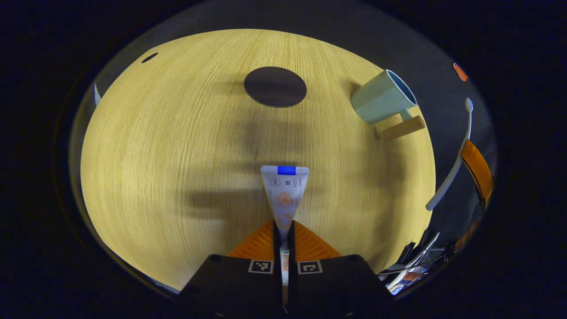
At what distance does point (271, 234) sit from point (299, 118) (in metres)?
0.152

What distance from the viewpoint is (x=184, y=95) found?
13.6 cm

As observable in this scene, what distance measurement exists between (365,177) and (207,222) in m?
0.221

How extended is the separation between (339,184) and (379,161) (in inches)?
4.23

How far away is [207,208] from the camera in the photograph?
12.6 centimetres

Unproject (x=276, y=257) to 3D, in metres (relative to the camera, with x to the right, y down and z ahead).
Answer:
(-0.004, 0.072, 0.075)

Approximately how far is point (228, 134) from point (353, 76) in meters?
0.304

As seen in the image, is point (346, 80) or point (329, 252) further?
point (346, 80)

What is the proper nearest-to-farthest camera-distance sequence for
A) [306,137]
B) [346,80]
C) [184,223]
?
1. [184,223]
2. [306,137]
3. [346,80]

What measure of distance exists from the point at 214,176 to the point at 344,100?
237mm

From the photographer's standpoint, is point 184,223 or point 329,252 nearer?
point 329,252

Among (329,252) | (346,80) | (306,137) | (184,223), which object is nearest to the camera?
(329,252)

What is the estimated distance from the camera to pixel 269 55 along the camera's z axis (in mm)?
184

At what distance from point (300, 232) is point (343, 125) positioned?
0.570 feet

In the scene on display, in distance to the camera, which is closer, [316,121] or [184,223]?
[184,223]

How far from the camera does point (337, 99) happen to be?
20.2cm

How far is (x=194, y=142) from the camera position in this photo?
0.438 feet

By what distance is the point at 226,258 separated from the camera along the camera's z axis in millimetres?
64

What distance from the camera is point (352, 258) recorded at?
0.060 meters

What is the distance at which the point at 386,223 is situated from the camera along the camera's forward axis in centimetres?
19.3

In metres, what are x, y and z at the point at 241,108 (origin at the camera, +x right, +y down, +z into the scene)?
(-0.050, -0.073, 0.154)

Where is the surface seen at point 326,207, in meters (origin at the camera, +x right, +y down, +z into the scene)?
(0.054, 0.063, 0.163)

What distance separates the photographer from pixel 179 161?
0.126 meters
